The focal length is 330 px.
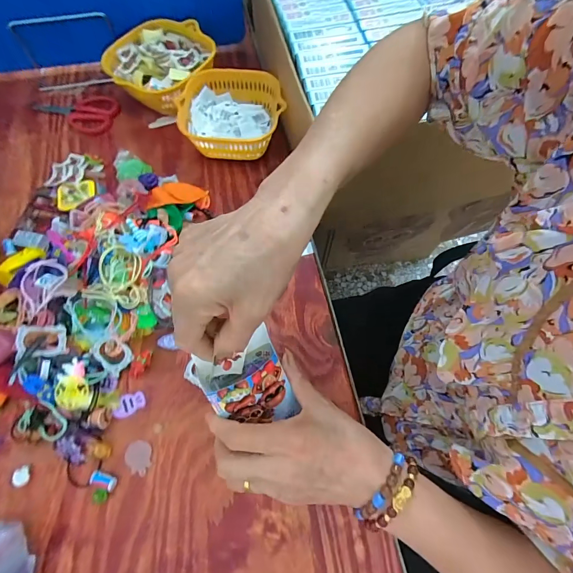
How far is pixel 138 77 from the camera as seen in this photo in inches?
19.52

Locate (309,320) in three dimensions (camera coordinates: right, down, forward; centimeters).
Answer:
(2.8, 4.1, 39.7)

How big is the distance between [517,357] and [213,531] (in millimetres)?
308

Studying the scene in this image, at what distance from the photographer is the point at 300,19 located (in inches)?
17.20

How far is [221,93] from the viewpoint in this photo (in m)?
0.50

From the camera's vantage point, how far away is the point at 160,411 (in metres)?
0.36

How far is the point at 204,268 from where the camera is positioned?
7.86 inches

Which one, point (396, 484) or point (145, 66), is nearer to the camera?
point (396, 484)

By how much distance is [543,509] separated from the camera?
0.21 m

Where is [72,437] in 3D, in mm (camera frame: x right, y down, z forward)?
(-216, 153, 333)

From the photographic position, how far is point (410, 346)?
387 mm

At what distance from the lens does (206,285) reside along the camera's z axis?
19.5cm

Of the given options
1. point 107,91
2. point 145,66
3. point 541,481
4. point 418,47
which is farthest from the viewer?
point 107,91

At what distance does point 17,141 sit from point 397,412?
675 millimetres

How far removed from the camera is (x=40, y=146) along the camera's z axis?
51.4 centimetres

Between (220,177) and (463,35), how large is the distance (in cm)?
33.3

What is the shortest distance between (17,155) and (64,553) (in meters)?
0.53

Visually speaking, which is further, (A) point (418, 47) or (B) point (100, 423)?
(B) point (100, 423)

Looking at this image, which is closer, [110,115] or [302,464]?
[302,464]

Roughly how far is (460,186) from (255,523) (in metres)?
0.52

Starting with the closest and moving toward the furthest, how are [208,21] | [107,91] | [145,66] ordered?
[145,66]
[107,91]
[208,21]

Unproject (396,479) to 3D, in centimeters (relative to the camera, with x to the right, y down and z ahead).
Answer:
(8.3, 14.6, 24.9)

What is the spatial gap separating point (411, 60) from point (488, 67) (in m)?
0.06
